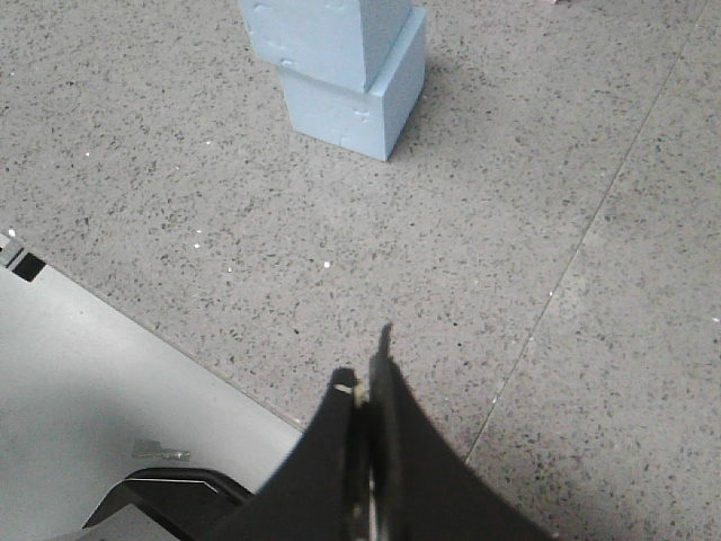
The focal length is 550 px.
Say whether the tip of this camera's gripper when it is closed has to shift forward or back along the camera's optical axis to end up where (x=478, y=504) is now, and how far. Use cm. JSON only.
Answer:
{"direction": "back", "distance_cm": 5.0}

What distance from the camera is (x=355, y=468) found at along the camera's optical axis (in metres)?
0.08

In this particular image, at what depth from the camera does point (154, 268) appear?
30.3 cm

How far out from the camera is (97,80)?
355 mm

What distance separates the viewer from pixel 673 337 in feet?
0.90

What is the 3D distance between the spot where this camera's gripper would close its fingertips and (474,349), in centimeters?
17.0

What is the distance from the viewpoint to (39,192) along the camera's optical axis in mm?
326

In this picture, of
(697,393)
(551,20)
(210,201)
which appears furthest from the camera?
(551,20)

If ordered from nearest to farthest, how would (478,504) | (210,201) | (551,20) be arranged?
(478,504), (210,201), (551,20)

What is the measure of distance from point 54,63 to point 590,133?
0.34 metres

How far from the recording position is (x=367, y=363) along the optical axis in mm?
276

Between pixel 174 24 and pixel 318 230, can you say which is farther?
pixel 174 24

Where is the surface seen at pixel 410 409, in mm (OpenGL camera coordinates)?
(9, -25, -93)

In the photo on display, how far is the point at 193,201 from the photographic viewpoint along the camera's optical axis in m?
0.32

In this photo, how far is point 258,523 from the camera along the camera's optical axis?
0.06 meters

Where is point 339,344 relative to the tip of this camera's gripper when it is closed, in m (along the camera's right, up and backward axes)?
(-0.012, -0.012, -0.165)

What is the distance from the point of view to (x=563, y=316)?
28.0 centimetres

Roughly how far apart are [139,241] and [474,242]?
0.18m

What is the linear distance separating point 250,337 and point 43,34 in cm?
26.0

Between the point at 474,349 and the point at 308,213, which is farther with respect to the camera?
the point at 308,213

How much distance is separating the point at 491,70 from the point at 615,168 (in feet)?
0.31

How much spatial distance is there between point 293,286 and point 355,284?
33 mm

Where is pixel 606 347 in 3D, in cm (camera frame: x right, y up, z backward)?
(12.2, -4.4, -27.3)

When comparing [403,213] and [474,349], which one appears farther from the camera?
[403,213]

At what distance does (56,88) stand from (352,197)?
0.674 ft

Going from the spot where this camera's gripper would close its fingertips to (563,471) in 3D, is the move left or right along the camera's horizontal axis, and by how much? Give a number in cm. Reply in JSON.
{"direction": "right", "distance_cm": 9.1}

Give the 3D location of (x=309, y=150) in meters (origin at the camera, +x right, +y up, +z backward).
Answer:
(-0.028, 0.063, -0.327)
